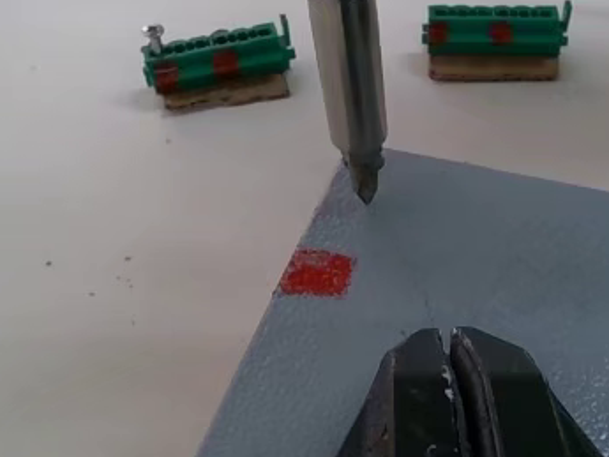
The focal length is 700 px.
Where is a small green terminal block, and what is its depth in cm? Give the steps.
Position in the image: (251, 52)
Opposite edges: (144, 61), (292, 49)
Apparent size = √((292 − 144)² + (61 − 49)²) = 148 px
Actual size ≈ 4.6 cm
Depth = focal length × actual size ÷ apparent size = 700 × 4.6 ÷ 148 = 21.8 cm
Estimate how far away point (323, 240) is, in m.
0.115
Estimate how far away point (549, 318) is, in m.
0.106
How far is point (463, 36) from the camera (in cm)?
22.3
